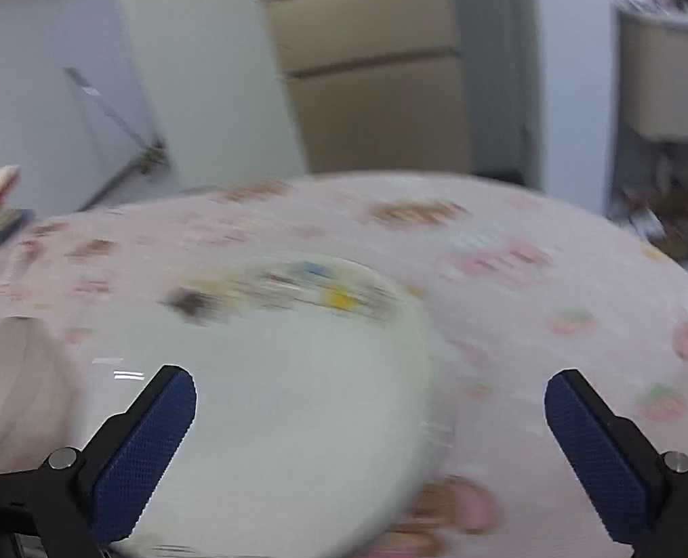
**Which one's nearer, pixel (253,120) or pixel (442,481)? Reply in plain English.**
Weighing pixel (253,120) against pixel (442,481) for camera distance, the nearer is pixel (442,481).

**how much deeper in the frame is pixel (70,156) than pixel (451,352)
Measure in m. Reply in plain English.**
The distance from the camera to pixel (70,156) minus the distance to pixel (451,352) comes out to 2.25 metres.

**whether pixel (316,129) is farther from the viewer than pixel (119,46)**
No.

**Are the camera and pixel (651,18) more than 0.39 metres apart?**
Yes.

**How far is pixel (119,46) located from pixel (651,18)? Measure in m. Reply in plain English.**
The estimated distance from pixel (651,18) to pixel (119,46) is 3.67 metres.

